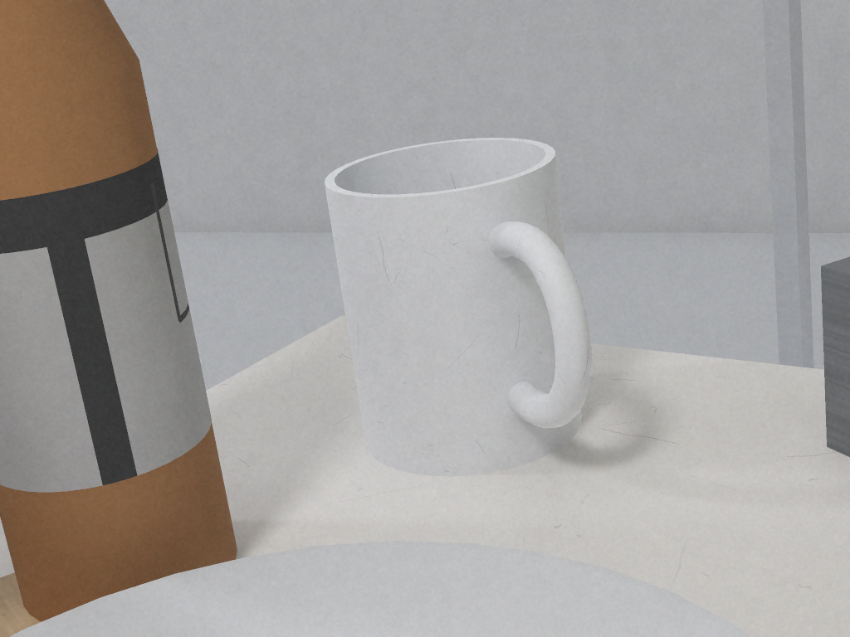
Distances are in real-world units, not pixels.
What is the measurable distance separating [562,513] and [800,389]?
10.6cm

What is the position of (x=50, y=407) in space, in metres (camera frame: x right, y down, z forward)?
(-0.091, 0.022, 0.324)

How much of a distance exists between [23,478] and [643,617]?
0.157 metres

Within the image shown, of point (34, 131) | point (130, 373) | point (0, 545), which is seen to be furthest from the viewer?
point (0, 545)

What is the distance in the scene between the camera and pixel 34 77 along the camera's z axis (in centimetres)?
30.1

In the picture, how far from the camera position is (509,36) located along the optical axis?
325.9cm

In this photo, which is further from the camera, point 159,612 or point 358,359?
point 358,359

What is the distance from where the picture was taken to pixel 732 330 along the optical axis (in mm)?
2596

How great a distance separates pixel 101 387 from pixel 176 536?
0.047 metres

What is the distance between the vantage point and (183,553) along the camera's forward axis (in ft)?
1.139

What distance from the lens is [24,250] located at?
311 mm

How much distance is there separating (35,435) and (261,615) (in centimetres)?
7.2

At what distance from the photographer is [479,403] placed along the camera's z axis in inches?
15.53

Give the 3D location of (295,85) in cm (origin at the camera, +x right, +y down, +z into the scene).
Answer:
(-34.6, -62.6, 356.3)

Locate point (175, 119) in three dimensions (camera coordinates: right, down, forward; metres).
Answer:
(-0.707, -0.566, 3.769)

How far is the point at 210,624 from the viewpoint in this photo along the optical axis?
1.029ft

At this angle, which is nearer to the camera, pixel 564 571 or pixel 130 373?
pixel 564 571

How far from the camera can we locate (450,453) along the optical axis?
40.1 cm

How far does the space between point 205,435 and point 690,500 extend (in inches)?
5.30

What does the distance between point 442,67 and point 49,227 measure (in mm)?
3118

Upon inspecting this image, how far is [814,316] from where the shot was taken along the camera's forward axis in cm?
261.0

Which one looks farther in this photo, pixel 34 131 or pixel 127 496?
pixel 127 496

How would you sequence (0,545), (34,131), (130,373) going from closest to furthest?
1. (34,131)
2. (130,373)
3. (0,545)
